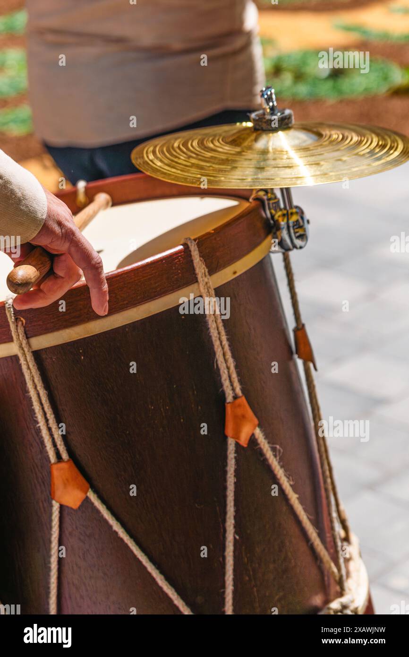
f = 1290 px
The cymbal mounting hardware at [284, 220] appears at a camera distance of 1.57 meters.
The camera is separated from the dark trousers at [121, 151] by 2.07 meters.
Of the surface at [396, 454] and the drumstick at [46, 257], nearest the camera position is the drumstick at [46, 257].
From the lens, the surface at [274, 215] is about 1.58 meters away.
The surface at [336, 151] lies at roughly 1.55 meters from the camera.
